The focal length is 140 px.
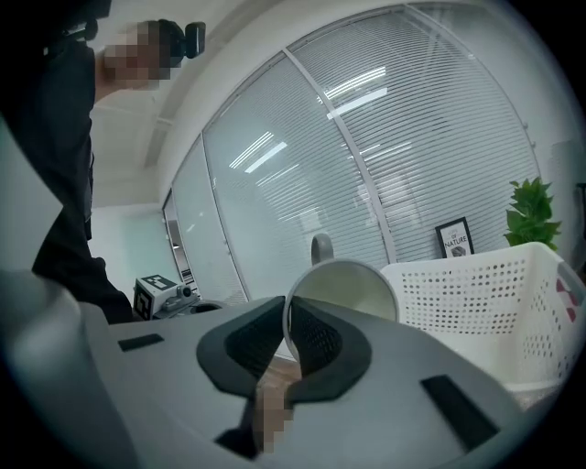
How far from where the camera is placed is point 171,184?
1.713 m

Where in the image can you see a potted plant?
(532,212)

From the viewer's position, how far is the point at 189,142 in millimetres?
1248

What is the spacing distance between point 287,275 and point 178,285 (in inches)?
28.38

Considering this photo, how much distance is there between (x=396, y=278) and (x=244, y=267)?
1029 millimetres

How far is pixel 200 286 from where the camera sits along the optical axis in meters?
1.607

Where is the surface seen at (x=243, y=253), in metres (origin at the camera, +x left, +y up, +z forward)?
(0.392, -0.178, 1.054)

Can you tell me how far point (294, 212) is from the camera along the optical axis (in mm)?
787

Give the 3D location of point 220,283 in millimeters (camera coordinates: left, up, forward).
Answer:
(762, -555, 1309)

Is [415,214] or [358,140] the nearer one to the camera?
[415,214]

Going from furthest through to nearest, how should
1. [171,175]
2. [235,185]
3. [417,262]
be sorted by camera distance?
[171,175], [235,185], [417,262]

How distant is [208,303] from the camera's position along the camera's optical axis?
0.680ft

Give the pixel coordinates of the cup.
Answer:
[352,286]

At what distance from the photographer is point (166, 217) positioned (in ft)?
7.106

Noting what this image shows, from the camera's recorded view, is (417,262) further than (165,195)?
No

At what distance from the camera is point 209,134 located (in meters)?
1.098

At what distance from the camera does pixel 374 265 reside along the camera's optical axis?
0.615 meters

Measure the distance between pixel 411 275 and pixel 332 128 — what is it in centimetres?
72.3

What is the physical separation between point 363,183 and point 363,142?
200mm
